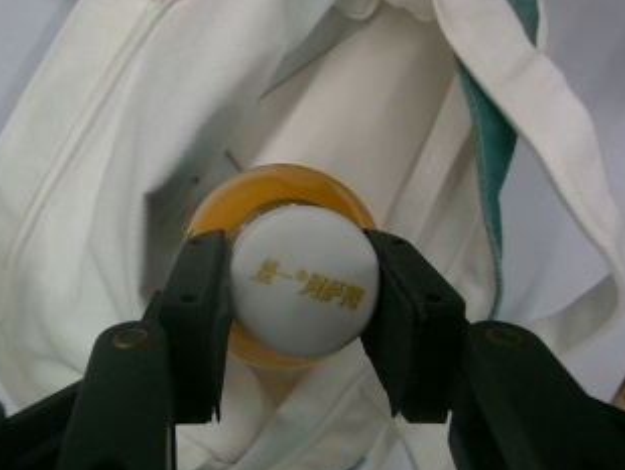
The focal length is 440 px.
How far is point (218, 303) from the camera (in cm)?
8.0
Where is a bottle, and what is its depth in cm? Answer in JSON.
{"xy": [291, 218], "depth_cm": 8.8}
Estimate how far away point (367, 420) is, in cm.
16.4
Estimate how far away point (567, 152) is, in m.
0.16
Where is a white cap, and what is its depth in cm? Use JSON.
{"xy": [303, 261], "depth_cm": 8.8}
